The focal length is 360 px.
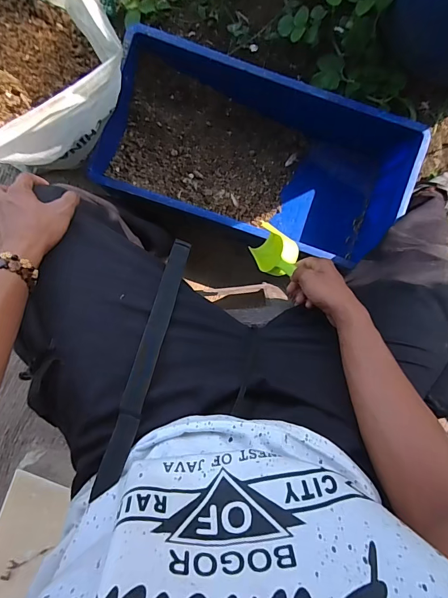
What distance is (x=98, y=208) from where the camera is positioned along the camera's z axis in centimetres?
54.5

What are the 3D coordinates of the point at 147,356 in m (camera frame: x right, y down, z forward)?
(-0.087, 0.065, 0.411)

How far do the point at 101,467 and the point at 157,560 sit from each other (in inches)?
6.32

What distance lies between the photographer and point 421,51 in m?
0.845

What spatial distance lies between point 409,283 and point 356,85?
0.596m

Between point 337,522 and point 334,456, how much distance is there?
0.372 feet

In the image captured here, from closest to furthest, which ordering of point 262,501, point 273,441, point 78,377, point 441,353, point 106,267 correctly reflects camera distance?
point 262,501, point 273,441, point 78,377, point 106,267, point 441,353

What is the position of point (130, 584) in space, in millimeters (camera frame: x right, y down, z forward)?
(-53, 161, 204)

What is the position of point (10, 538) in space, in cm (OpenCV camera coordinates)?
(-51.2, 57.5, 87.0)

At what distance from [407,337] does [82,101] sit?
55.6 cm

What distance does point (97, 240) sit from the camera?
1.550ft

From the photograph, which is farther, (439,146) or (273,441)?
(439,146)

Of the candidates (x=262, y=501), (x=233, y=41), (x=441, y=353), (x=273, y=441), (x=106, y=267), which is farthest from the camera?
(x=233, y=41)

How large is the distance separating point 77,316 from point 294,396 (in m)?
0.265

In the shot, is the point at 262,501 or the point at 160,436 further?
the point at 160,436

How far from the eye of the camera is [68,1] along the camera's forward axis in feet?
1.714

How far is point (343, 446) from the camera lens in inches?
14.88

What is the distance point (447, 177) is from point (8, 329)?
3.212 ft

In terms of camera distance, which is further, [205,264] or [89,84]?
[205,264]

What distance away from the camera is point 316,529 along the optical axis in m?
0.255

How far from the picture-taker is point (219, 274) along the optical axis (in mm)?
952

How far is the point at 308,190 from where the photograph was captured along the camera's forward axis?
0.948 m

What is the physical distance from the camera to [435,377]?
1.568ft
